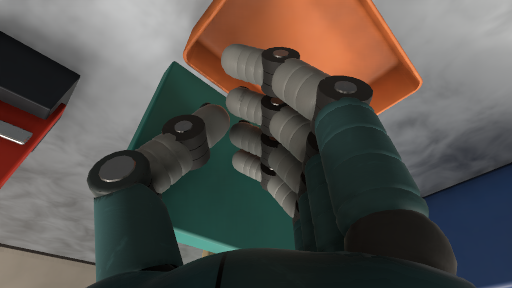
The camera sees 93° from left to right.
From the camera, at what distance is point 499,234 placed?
1.174 feet

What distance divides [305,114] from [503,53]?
0.306 m

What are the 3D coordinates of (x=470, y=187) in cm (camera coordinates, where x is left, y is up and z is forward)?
(-35.9, -7.3, 40.9)

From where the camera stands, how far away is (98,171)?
9.5 centimetres

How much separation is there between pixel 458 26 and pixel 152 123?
29.1cm

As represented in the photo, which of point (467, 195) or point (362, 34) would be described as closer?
point (362, 34)

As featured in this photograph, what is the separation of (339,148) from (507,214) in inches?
18.61

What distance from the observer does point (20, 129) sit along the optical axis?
209 millimetres

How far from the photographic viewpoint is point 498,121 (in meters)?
0.326

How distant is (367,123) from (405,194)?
0.075ft

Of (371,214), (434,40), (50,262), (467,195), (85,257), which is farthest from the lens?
(50,262)

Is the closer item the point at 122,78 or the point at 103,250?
the point at 103,250

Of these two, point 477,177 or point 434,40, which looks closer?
point 434,40

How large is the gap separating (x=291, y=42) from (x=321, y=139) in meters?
0.195

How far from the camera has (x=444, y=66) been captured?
0.265 meters

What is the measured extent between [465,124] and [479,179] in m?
0.145

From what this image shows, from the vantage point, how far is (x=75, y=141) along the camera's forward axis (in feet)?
1.096

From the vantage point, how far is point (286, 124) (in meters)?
0.106

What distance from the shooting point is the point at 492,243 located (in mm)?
359

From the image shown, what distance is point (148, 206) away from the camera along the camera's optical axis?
0.282 ft

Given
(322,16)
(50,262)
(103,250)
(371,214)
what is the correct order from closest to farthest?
1. (371,214)
2. (103,250)
3. (322,16)
4. (50,262)

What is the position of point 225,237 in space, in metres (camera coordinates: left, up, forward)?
(0.019, -0.059, 0.154)

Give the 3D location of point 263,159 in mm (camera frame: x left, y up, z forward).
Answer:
(-4, -9, 137)
